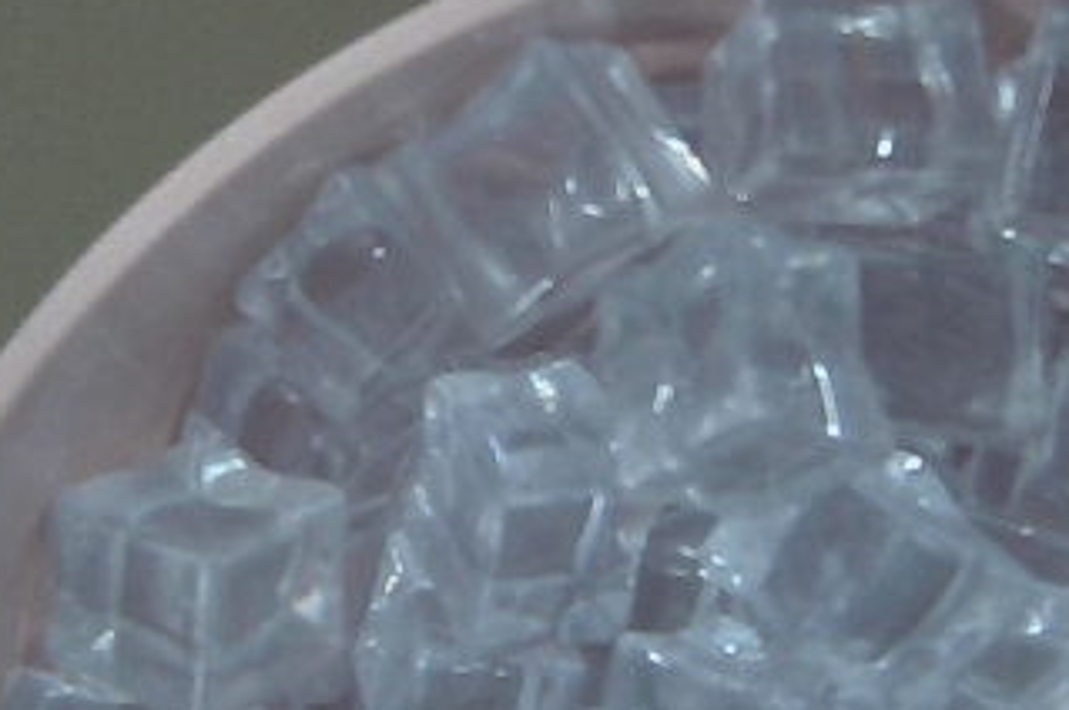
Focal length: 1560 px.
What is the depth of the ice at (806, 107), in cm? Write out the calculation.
Physical size ≈ 2.9 cm
Edge pixels: (705, 107), (993, 107)
Apparent size = 993 - 705 = 288 px
Distance from the camera = focal length × physical size / apparent size = 1560 × 2.9 / 288 = 15.7 cm
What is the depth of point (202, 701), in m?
0.160
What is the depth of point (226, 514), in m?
0.163
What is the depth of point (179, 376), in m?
0.166
